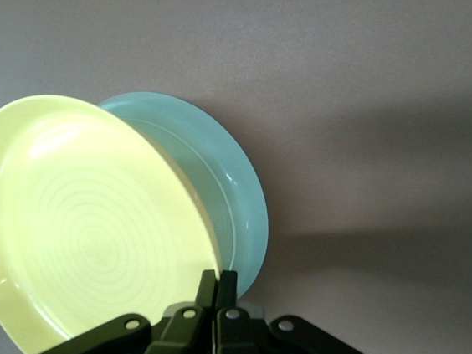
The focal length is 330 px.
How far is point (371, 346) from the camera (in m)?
0.224
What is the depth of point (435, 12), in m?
0.167
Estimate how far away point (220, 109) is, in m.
0.221
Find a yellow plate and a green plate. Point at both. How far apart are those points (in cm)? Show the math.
Yellow plate: pixel (82, 231), depth ≈ 20.8 cm
Green plate: pixel (224, 188), depth ≈ 21.5 cm
Offset in the image plane ≈ 9.6 cm
Depth offset = 21.5 - 20.8 = 0.7 cm
Distance = sqrt(offset in the image plane^2 + depth offset^2) = sqrt(9.6^2 + 0.7^2) = 9.6 cm
